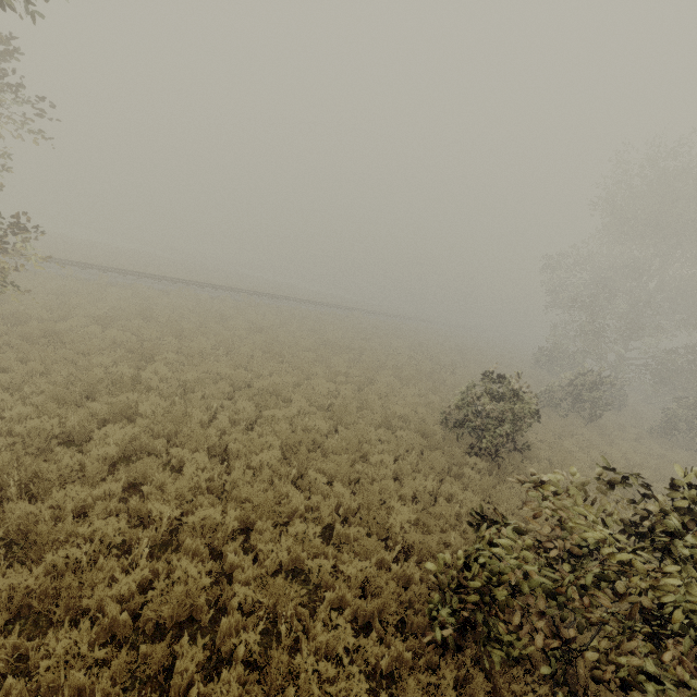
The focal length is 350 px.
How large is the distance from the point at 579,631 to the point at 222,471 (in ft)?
20.9

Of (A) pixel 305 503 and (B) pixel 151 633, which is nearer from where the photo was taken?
(B) pixel 151 633

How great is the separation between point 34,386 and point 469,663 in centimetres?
1030

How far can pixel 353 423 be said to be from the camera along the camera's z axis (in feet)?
37.6

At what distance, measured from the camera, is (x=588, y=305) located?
1023 inches

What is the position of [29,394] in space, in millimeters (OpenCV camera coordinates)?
(-7441, 1081, 8141)

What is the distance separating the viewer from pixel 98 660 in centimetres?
361

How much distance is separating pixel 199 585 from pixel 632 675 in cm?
476

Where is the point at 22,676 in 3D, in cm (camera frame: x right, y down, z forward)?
(-339, 342, 362)

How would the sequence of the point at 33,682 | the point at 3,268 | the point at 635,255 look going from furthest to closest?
the point at 635,255, the point at 3,268, the point at 33,682

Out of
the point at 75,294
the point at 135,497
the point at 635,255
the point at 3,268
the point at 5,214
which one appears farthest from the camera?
the point at 5,214

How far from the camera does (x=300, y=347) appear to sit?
18031 millimetres

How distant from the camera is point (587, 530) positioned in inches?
155

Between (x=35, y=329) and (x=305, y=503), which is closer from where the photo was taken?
(x=305, y=503)

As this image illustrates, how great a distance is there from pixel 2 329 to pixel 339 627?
13.0 m

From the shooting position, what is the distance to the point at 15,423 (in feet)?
23.0

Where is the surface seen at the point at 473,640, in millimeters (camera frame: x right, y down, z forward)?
(1899, 4454, 5309)

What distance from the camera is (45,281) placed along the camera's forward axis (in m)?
17.1

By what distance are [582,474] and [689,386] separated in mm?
19039

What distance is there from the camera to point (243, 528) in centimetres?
627

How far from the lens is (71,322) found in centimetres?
1276

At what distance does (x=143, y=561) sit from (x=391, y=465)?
5584 millimetres

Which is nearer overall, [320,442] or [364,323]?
[320,442]
